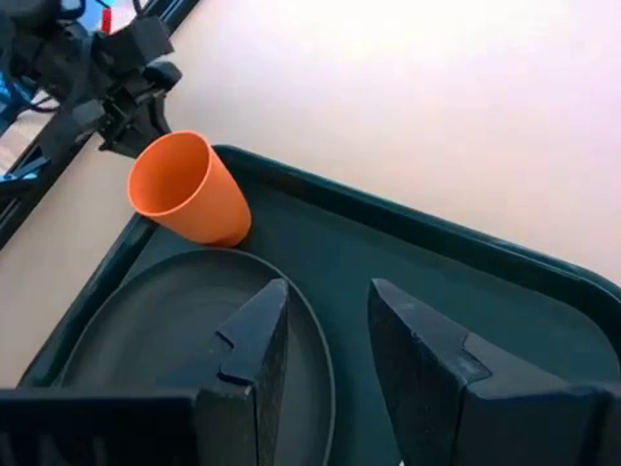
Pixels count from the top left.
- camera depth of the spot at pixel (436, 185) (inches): 14.5
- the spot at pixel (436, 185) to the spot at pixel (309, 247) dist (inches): 4.9
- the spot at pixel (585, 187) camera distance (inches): 12.9
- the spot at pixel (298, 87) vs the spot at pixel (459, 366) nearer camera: spot at pixel (459, 366)
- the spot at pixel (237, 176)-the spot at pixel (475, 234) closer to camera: spot at pixel (475, 234)
